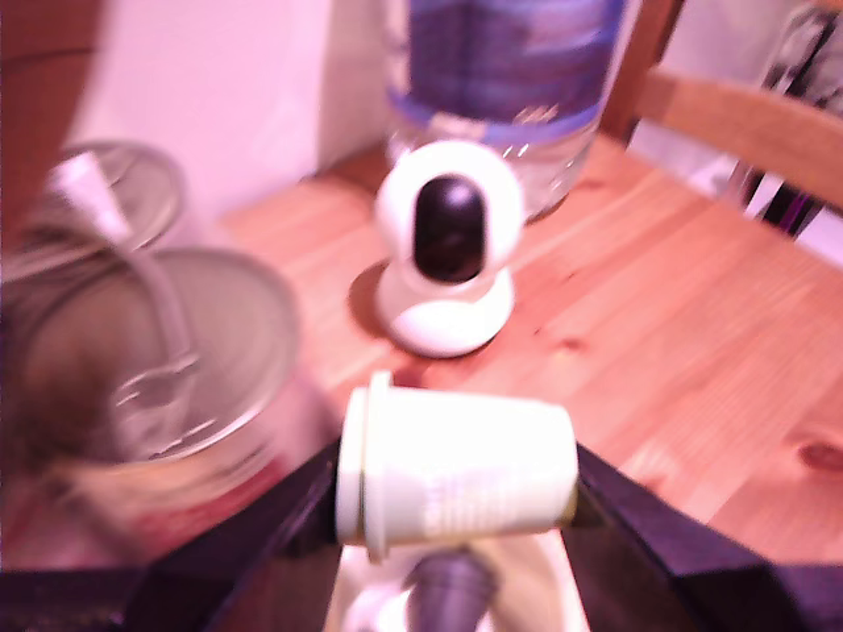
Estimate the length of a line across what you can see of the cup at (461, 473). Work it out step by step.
Real span ≈ 4.1 cm
Opposite edges: (338, 464), (575, 483)
Span in pixels = √((575 − 338)² + (483 − 464)²) = 238 px
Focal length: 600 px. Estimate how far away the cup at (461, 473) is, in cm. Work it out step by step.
Distance from the camera = focal length × real span ÷ span in pixels = 600 × 4.1 ÷ 238 = 10.3 cm
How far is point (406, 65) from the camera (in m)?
0.359
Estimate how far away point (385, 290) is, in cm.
35.4
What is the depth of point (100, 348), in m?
0.210
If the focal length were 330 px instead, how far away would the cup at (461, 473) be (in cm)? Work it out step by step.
Distance from the camera = focal length × real span ÷ span in pixels = 330 × 4.1 ÷ 238 = 5.7 cm
